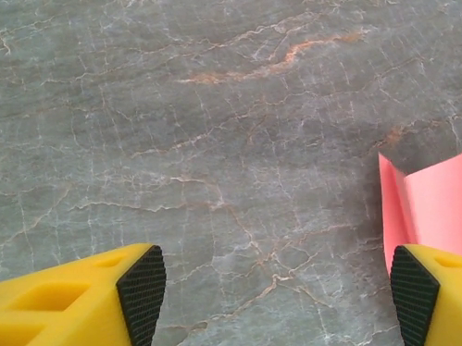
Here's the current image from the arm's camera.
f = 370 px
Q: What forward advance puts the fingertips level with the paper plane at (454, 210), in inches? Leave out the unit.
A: 6.3
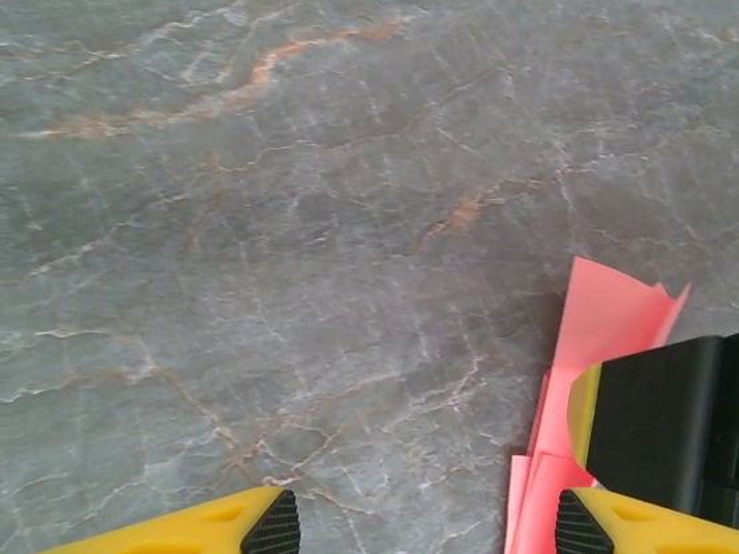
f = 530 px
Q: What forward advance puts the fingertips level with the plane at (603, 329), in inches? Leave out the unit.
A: 6.8
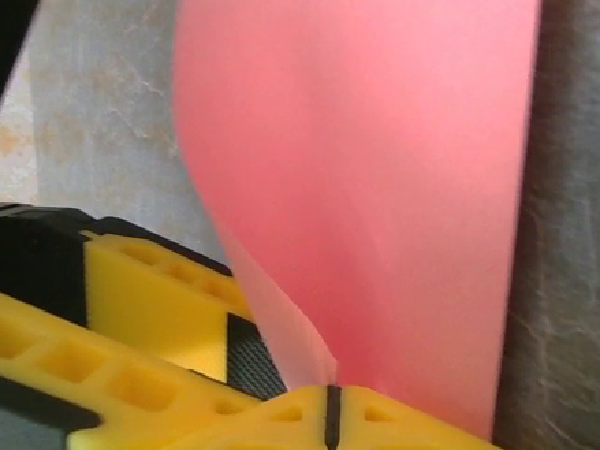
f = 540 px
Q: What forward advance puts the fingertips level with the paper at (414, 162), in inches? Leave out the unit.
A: 0.5
